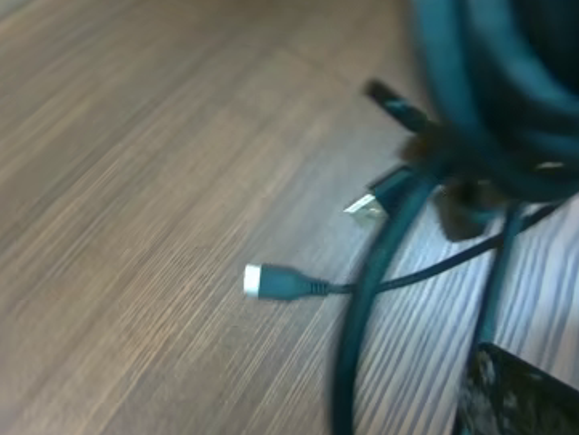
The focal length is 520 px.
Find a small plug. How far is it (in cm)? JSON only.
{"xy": [273, 283], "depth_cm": 41.3}
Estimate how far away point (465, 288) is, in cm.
41.7
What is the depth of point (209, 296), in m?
0.405
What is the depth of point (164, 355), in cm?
37.6
